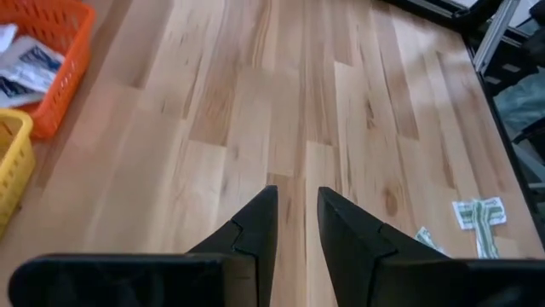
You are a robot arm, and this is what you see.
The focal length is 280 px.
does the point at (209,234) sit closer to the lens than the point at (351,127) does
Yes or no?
Yes.

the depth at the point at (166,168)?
25.0 cm.

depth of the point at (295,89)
34.7 cm.

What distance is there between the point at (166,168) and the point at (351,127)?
22.6 cm.

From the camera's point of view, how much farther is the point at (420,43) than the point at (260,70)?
16.5 cm.

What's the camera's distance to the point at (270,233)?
7.4 cm.

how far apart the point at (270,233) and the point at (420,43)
55.9 cm.

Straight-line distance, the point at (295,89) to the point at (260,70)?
5.1 cm.

